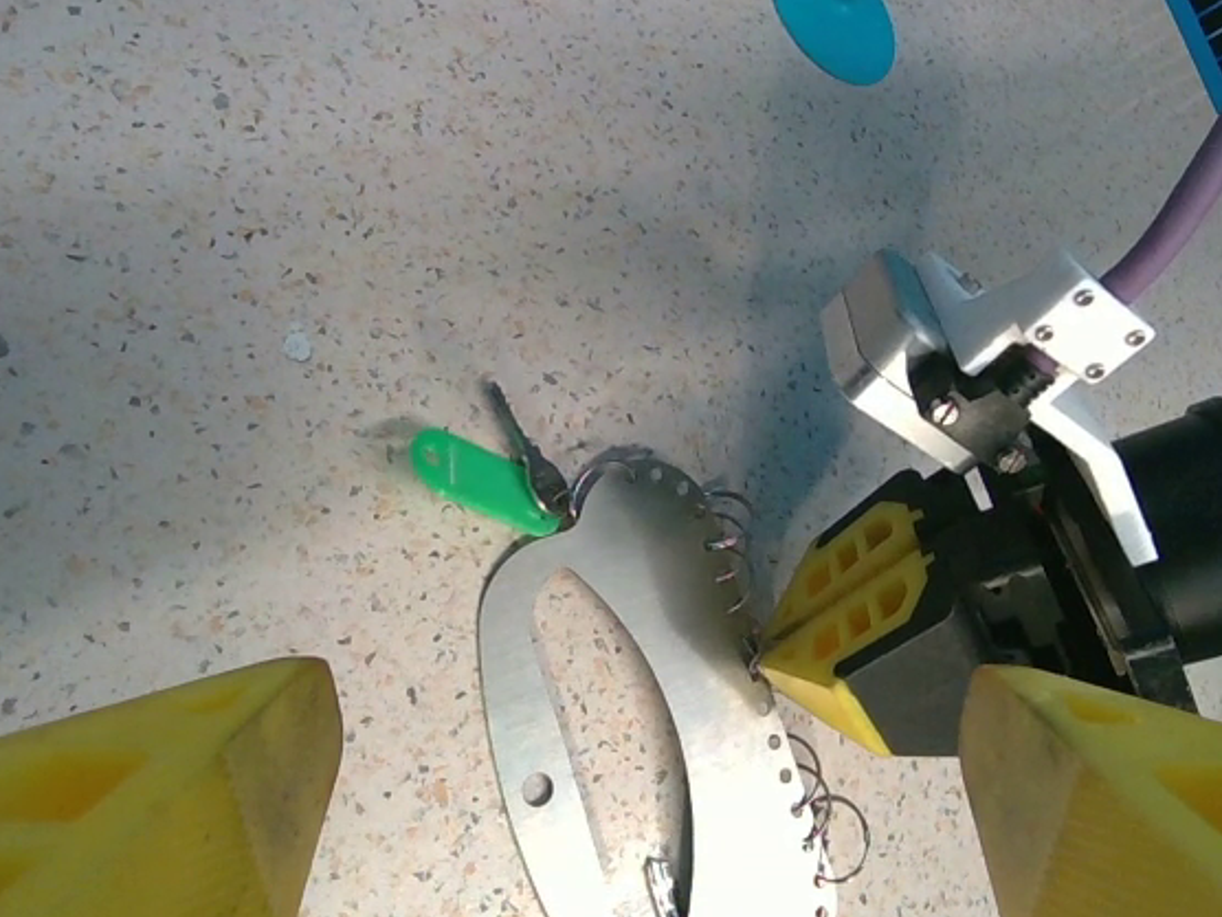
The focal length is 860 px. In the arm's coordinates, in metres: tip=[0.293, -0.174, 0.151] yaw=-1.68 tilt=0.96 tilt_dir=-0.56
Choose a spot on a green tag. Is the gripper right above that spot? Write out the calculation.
Green tag: at (469, 473)
Where the gripper would land: (341, 709)
Gap right in the image ≈ 0.023 m
Gap up in the image ≈ 0.059 m
Image right, in the arm's axes = (cos(yaw), sin(yaw)) = (cos(-1.68), sin(-1.68)) = (-0.109, -0.994)
Image up, in the arm's axes = (-sin(yaw), cos(yaw)) = (0.994, -0.109)
Move = gap right × image right + gap up × image up = 0.023 × (-0.109, -0.994) + 0.059 × (0.994, -0.109) = (0.056, -0.029) m
Target = tip + move = (0.293, -0.174) + (0.056, -0.029) = (0.349, -0.203) m
Length of the move = √(0.056² + (-0.029)²) = 0.063 m
Lined up (within 0.02 m)? 0.063 ≥ 0.02, so no
